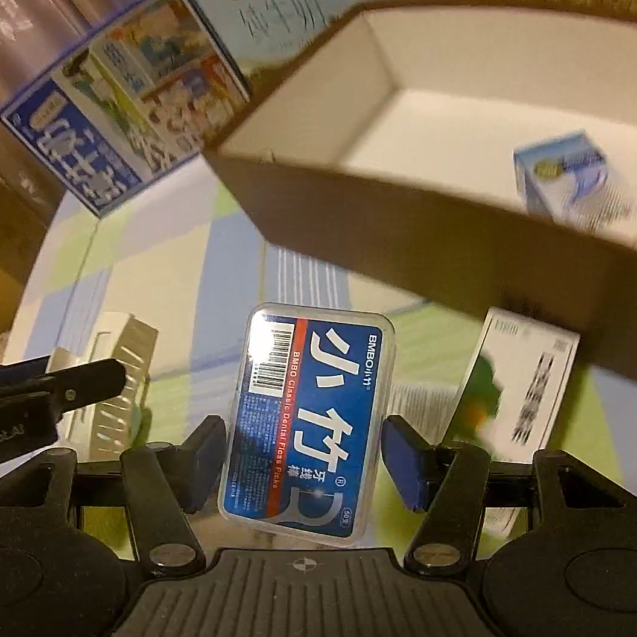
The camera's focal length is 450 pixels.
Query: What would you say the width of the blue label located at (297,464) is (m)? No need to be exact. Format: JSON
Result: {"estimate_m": 0.04}
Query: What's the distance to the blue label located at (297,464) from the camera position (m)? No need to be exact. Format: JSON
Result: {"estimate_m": 0.13}
